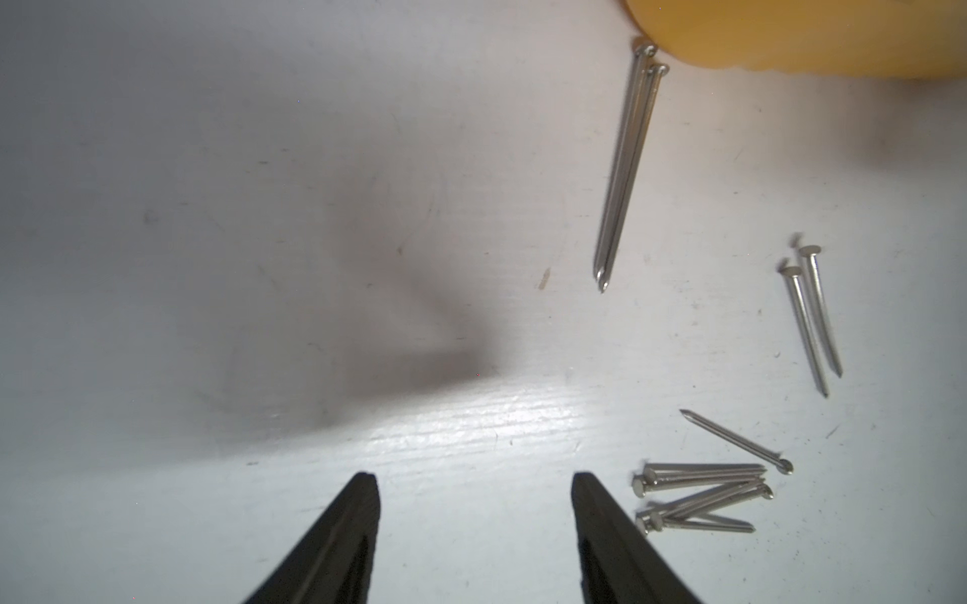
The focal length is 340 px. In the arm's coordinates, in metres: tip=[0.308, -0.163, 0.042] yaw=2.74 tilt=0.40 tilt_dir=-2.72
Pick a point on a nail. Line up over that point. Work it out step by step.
Nail: at (703, 422)
Where the gripper would land: (456, 429)
Gap right in the image ≈ 0.112 m
Gap up in the image ≈ -0.012 m, after correcting for the viewing angle (in raw pixels, the point is above the landing spot)
Image right, in the arm's axes = (cos(yaw), sin(yaw)) = (cos(2.74), sin(2.74)) = (-0.920, 0.391)
Image up, in the arm's axes = (-sin(yaw), cos(yaw)) = (-0.391, -0.920)
Move = gap right * image right + gap up * image up = 0.112 * (-0.920, 0.391) + (-0.012) * (-0.391, -0.920) = (-0.098, 0.055) m
New position = tip + move = (0.308, -0.163) + (-0.098, 0.055) = (0.210, -0.108) m
Distance to move = sqrt((-0.098)^2 + 0.055^2) = 0.112 m
Lined up to begin with (within 0.02 m)? 0.112 >= 0.02, so no
